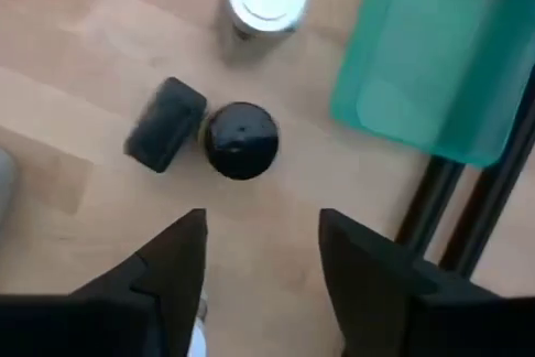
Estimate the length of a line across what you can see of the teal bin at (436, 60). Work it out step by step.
Real span ≈ 13.6 cm
Opposite edges: (360, 9), (532, 68)
Span in the image = √((532 − 360)² + (68 − 9)²) = 182 px
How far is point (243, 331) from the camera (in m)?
0.333
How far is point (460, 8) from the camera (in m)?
0.320
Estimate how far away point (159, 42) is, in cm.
29.5
